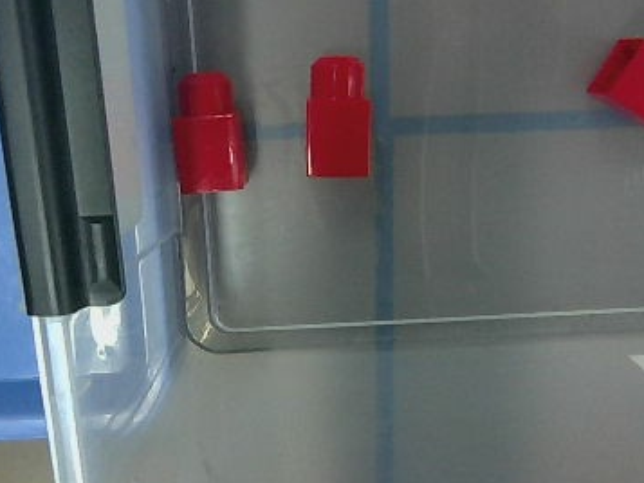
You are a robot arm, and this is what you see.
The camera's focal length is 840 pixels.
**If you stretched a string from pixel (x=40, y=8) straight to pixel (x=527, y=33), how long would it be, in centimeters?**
26.0 cm

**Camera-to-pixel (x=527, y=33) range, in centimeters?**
43.1 cm

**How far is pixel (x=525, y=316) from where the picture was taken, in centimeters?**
46.3 cm

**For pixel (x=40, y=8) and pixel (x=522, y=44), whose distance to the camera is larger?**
Pixel (x=522, y=44)

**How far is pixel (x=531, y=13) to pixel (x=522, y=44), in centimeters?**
1.5 cm

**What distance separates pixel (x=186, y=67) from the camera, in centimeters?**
42.2 cm

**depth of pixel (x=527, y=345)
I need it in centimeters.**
46.6 cm

